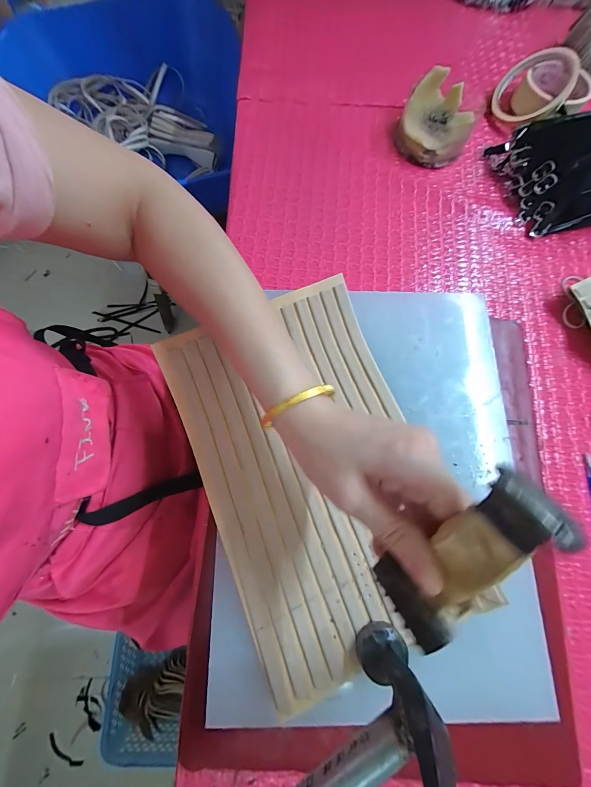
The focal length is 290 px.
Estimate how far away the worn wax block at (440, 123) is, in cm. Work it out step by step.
Edges: (449, 67), (406, 158)
Physical size ≈ 13.1 cm
Size in the image = √((449 − 406)² + (158 − 67)²) = 101 px
Distance = focal length × physical size / size in the image = 290 × 13.1 / 101 = 37.6 cm
